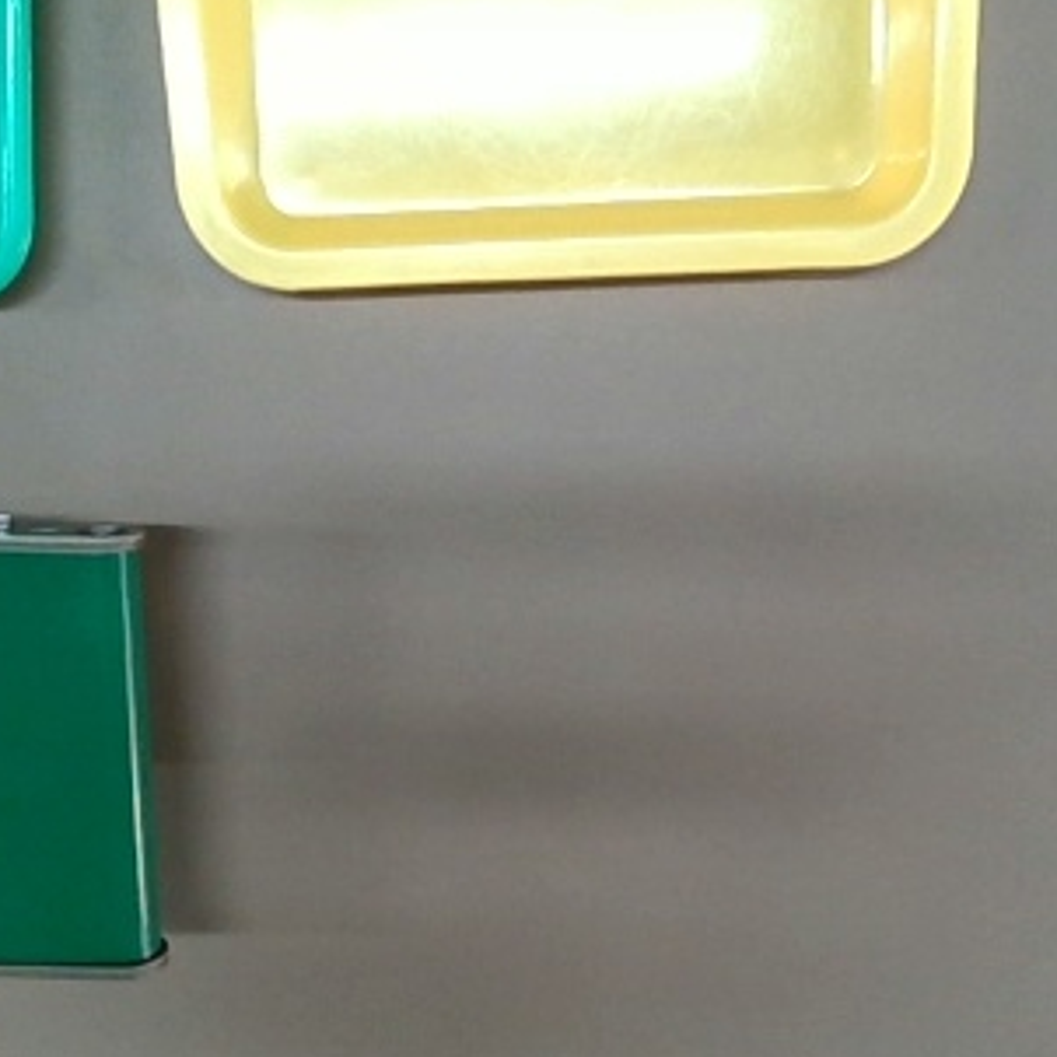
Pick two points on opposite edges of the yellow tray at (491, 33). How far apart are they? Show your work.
Physical size ≈ 26.3 cm
Opposite edges: (166, 40), (974, 40)
Size in the image = 974 − 166 = 808 px
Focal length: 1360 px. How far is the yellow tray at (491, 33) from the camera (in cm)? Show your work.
Depth = focal length × physical size ÷ size in the image = 1360 × 26.3 ÷ 808 = 44.3 cm
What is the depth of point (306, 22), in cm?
46.1
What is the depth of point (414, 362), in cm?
49.2
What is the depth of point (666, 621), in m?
0.516
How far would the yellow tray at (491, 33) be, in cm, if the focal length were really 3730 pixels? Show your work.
Depth = focal length × physical size ÷ size in the image = 3730 × 26.3 ÷ 808 = 121.4 cm
